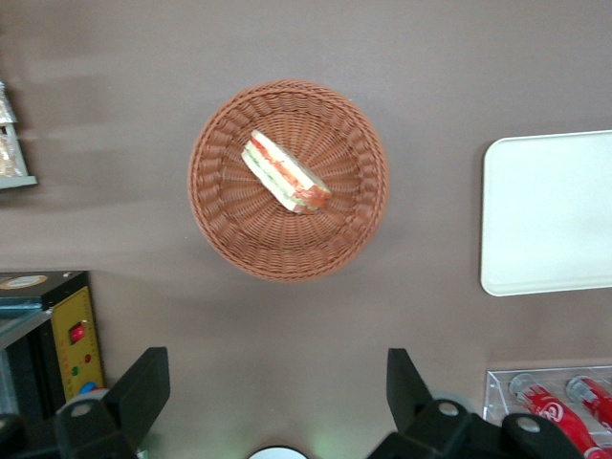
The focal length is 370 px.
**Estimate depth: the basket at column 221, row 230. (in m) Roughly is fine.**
Depth: 0.58 m.

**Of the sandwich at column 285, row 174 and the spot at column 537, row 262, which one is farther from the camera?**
The spot at column 537, row 262 is more distant.

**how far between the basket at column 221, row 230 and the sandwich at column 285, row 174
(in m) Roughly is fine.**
Roughly 0.16 m.

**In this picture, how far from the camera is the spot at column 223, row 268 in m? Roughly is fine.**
About 0.63 m from the camera.

